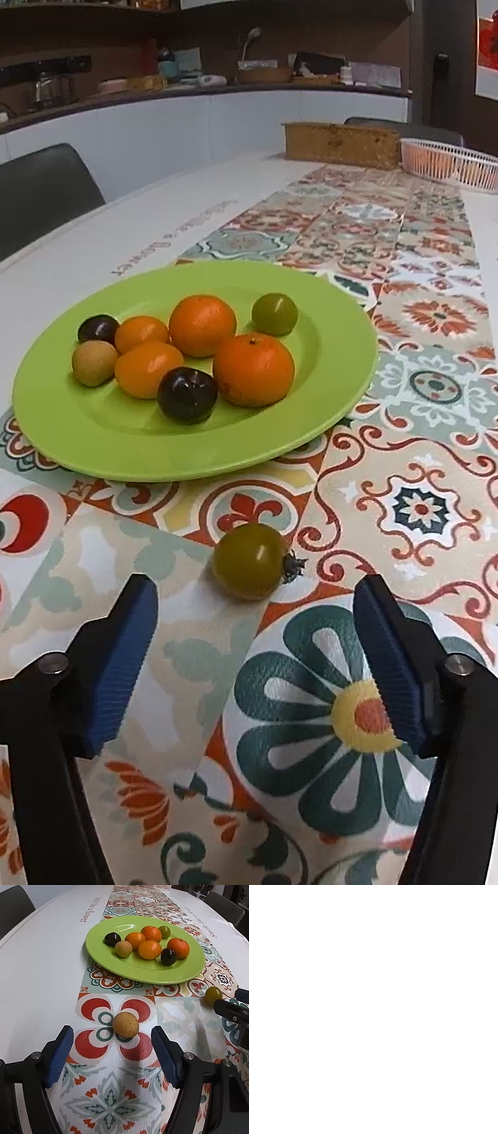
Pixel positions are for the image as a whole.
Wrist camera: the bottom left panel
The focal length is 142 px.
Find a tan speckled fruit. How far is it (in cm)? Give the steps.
Pixel: (126, 1024)
Opposite edges: (111, 1025), (138, 1025)
Size in the image = 138 - 111 = 27 px
True size ≈ 2.7 cm
Distance = focal length · true size / size in the image = 142 · 2.7 / 27 = 14.2 cm
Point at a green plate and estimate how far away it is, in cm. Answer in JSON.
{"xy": [190, 975], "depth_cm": 17.9}
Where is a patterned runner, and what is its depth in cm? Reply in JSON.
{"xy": [114, 1100], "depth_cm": 10.5}
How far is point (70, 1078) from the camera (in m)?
0.118
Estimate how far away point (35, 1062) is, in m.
0.066
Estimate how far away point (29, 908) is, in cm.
80.1
